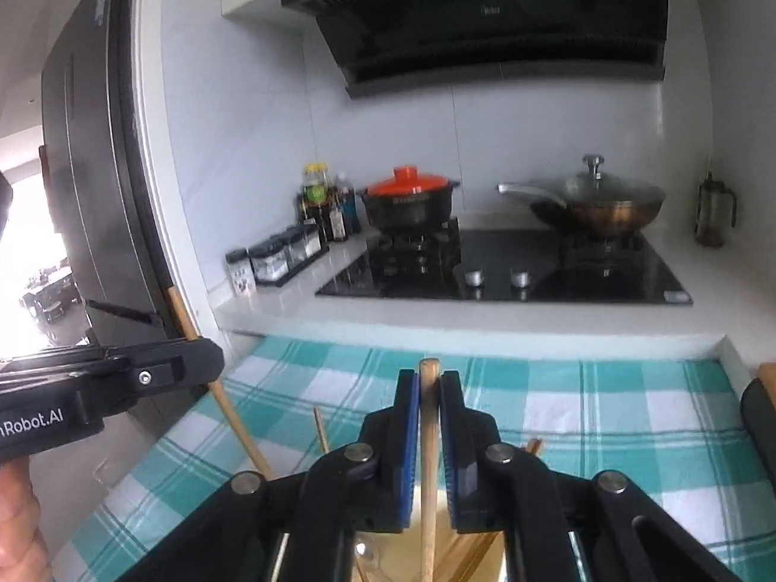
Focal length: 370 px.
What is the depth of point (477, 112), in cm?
95.8
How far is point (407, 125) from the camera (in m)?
1.030
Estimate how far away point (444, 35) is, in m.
0.761
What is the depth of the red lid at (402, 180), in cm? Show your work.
True size ≈ 15.8 cm
Edge pixels: (376, 183), (443, 176)
Size in pixels = √((443 - 376)² + (183 - 176)²) = 67 px
Distance from the camera = focal length × true size / size in pixels = 370 × 15.8 / 67 = 87.3 cm
